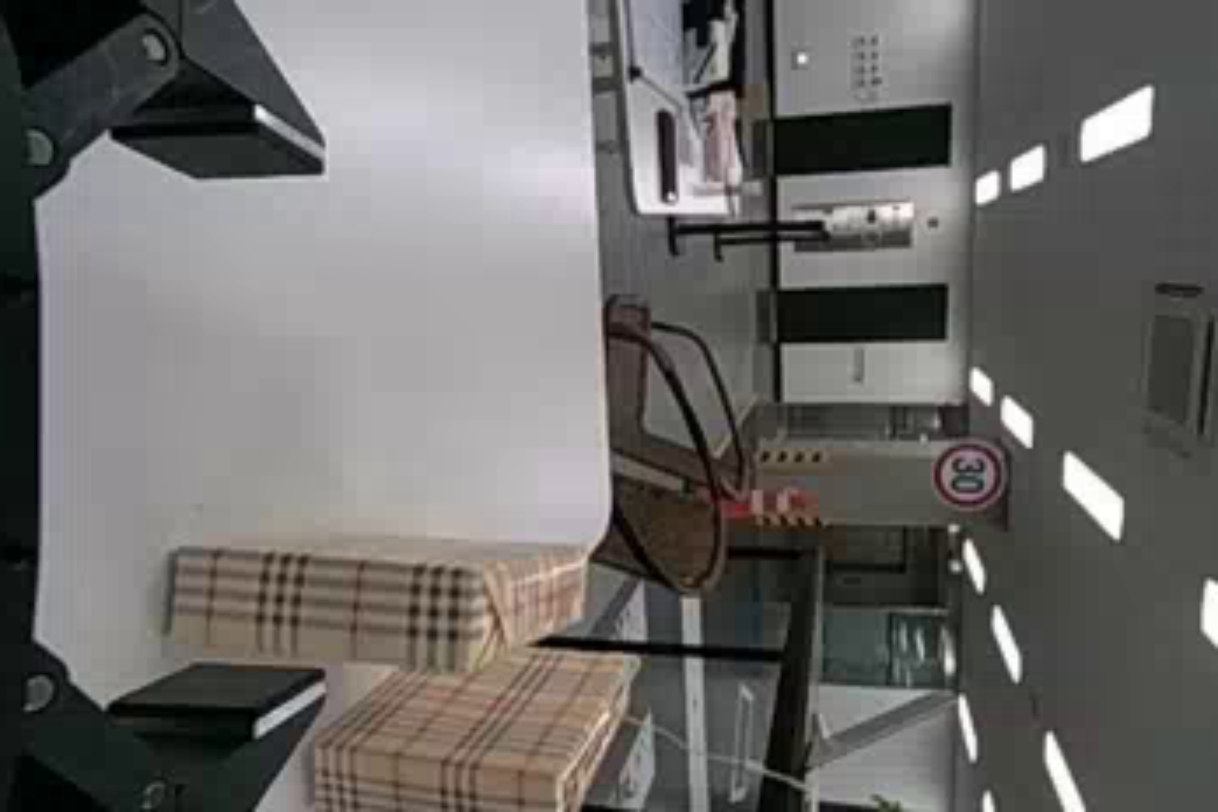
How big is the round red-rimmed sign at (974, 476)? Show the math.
True size ~ 42.2 cm
Endpoints: (936, 476), (1006, 476)
Apparent size = 1006 - 936 = 70 px
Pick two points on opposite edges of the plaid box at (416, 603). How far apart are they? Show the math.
True size ~ 13.4 cm
Endpoints: (171, 596), (577, 609)
Apparent size = sqrt((577 - 171)**2 + (609 - 596)**2) = 406 px
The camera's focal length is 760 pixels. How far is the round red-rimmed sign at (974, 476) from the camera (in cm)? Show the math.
Distance from the camera = focal length * true size / apparent size = 760 * 42.2 / 70 = 458.2 cm
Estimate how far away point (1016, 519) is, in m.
7.169
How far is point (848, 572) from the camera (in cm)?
952.0
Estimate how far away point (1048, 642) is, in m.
6.155
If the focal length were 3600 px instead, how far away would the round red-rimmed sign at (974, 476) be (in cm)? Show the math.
Distance from the camera = focal length * true size / apparent size = 3600 * 42.2 / 70 = 2170.3 cm
